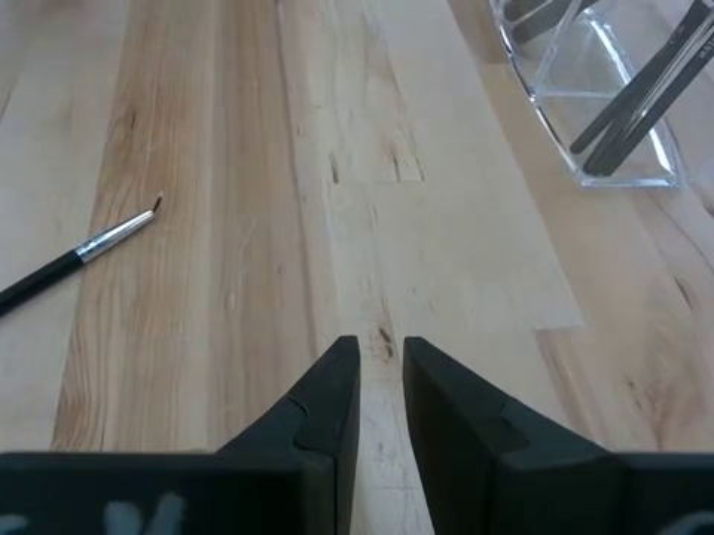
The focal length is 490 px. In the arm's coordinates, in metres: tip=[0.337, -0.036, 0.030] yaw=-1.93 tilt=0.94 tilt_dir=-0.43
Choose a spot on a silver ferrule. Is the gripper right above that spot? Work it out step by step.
Silver ferrule: pixel (110, 238)
Where the gripper would land: (353, 414)
Error right in the picture ≈ -0.087 m
Error up in the picture ≈ 0.060 m
Picture right, in the arm's axes = (cos(yaw), sin(yaw)) = (cos(-1.93), sin(-1.93)) = (-0.352, -0.936)
Picture up, in the arm's axes = (-sin(yaw), cos(yaw)) = (0.936, -0.352)
Move = error right · picture right + error up · picture up = -0.087 · (-0.352, -0.936) + 0.060 · (0.936, -0.352) = (0.087, 0.060) m
Target = tip + move = (0.337, -0.036) + (0.087, 0.060) = (0.424, 0.024) m
Distance to move = √(0.087² + 0.060²) = 0.106 m
Lined up (within 0.02 m)? 0.106 ≥ 0.02, so no
